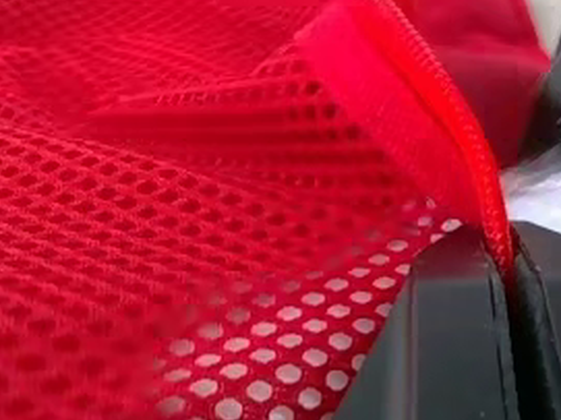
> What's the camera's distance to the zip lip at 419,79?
0.107 m
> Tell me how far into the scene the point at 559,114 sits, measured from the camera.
0.116 m
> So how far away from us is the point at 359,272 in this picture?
0.110 m
